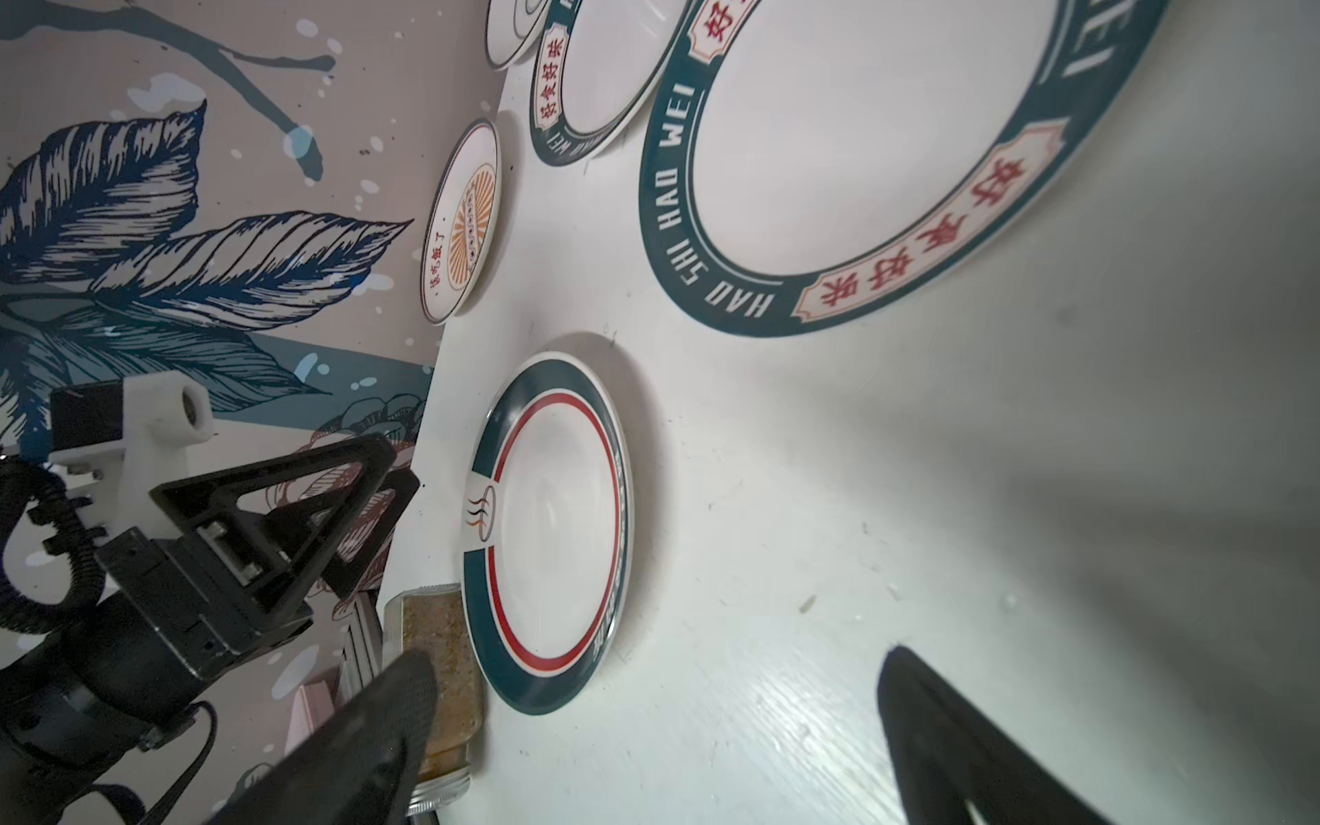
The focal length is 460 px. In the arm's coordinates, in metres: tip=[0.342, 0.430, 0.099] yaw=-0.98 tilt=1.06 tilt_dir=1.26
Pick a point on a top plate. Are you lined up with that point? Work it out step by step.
Top plate: pixel (607, 41)
Where the gripper would land if it went straight down: (839, 626)
Error right in the image ≈ -0.107 m
Error up in the image ≈ 0.315 m
Image right, in the arm's axes = (cos(yaw), sin(yaw)) = (cos(-0.98), sin(-0.98)) = (0.557, -0.830)
Image up, in the arm's axes = (-sin(yaw), cos(yaw)) = (0.830, 0.557)
Move = error right × image right + error up × image up = -0.107 × (0.557, -0.830) + 0.315 × (0.830, 0.557) = (0.202, 0.264) m
Goal = tip + move = (0.342, 0.430) + (0.202, 0.264) = (0.544, 0.694) m
Length of the move = √(0.202² + 0.264²) = 0.332 m
Lined up (within 0.02 m)? 0.332 ≥ 0.02, so no
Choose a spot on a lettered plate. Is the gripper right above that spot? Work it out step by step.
Lettered plate: pixel (547, 511)
Where the gripper would land if it went straight down: (839, 626)
Error right in the image ≈ -0.178 m
Error up in the image ≈ 0.043 m
Image right, in the arm's axes = (cos(yaw), sin(yaw)) = (cos(-0.98), sin(-0.98)) = (0.557, -0.830)
Image up, in the arm's axes = (-sin(yaw), cos(yaw)) = (0.830, 0.557)
Move = error right × image right + error up × image up = -0.178 × (0.557, -0.830) + 0.043 × (0.830, 0.557) = (-0.063, 0.172) m
Goal = tip + move = (0.342, 0.430) + (-0.063, 0.172) = (0.279, 0.602) m
Length of the move = √((-0.063)² + 0.172²) = 0.183 m
Lined up (within 0.02 m)? 0.183 ≥ 0.02, so no
